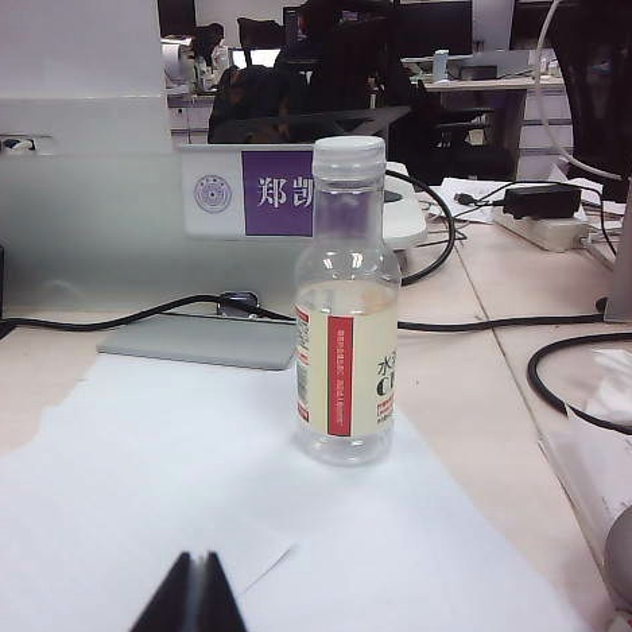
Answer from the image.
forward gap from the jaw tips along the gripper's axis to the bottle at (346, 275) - 25.3 cm
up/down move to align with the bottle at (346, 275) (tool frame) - down by 8.0 cm
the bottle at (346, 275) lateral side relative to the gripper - right
